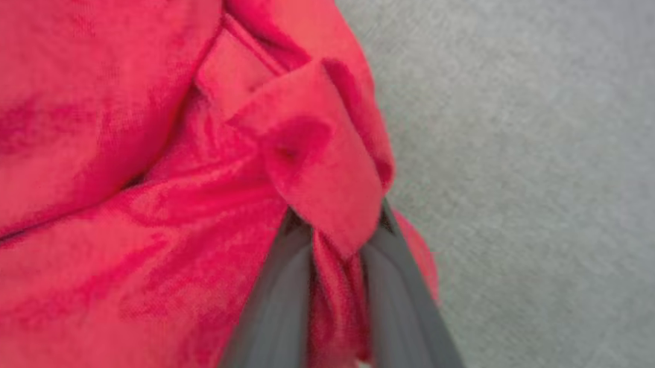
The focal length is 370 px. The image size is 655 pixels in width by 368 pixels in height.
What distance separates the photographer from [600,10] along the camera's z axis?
16.8 centimetres

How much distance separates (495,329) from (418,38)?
128 millimetres

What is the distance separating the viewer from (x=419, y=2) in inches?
6.13

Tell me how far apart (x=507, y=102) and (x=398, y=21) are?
2.36 inches

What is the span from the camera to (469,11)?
158 millimetres

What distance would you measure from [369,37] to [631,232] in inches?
5.82

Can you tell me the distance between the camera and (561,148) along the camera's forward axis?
159mm

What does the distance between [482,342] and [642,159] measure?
115mm

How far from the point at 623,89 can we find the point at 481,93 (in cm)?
7.5

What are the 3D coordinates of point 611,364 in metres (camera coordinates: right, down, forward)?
(0.125, 0.080, 0.159)

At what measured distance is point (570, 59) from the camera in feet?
0.534

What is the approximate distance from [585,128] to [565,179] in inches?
1.04

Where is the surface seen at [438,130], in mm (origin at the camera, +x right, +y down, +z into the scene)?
(47, -23, 153)

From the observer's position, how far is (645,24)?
0.172 meters

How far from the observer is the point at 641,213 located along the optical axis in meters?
0.163

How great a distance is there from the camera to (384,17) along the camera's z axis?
0.153 m

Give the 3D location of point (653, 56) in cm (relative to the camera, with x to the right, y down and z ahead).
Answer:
(16.3, -6.3, 17.0)

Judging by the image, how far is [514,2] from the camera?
0.530 feet
